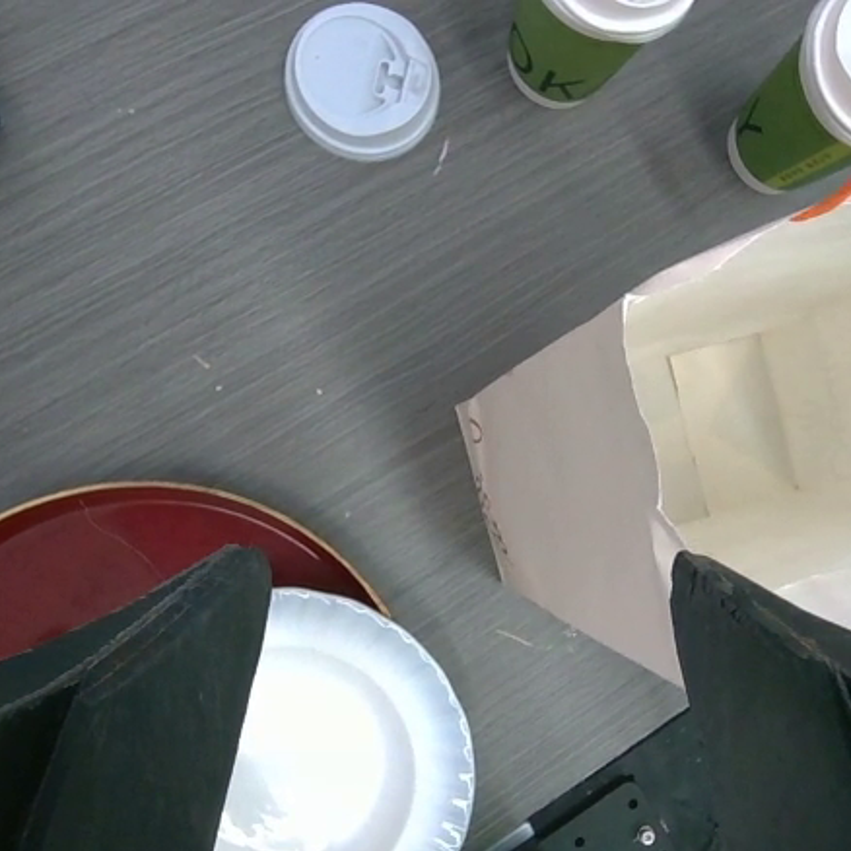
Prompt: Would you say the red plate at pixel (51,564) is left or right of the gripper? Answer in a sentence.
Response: Horizontally, the red plate at pixel (51,564) is offset from the gripper to the left.

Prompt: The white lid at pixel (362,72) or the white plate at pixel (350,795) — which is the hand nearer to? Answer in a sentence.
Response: Looking at the white lid at pixel (362,72) and the white plate at pixel (350,795), the one closer to the robot's fingers is the white plate.

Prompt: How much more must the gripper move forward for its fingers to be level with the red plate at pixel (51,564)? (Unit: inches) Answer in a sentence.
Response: In the pointing direction, the distance still to close between the jaws and the red plate at pixel (51,564) is 5.6 in.

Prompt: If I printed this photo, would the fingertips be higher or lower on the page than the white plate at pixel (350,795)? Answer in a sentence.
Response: The fingertips are higher in the photo.

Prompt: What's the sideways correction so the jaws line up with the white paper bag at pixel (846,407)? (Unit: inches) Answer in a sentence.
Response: To be in line with the white paper bag, the fingertips should slide 8.4 in right.

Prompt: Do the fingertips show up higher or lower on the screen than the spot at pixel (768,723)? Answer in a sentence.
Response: In the 2D image, the fingertips appear higher than the spot at pixel (768,723).

